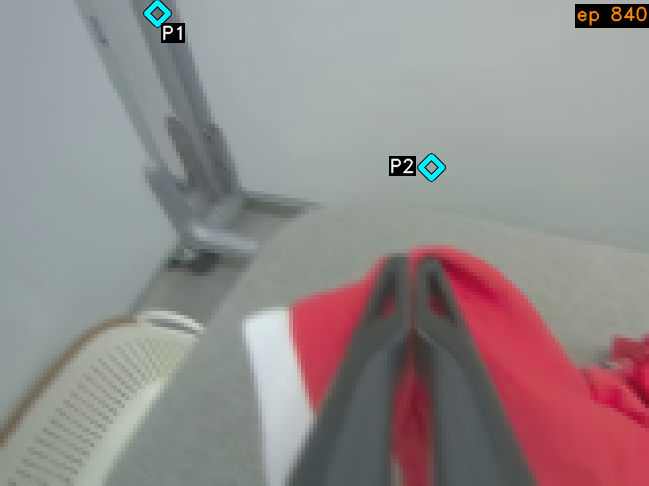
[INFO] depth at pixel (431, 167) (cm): 67
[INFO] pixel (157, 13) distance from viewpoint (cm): 65
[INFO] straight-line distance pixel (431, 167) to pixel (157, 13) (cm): 48
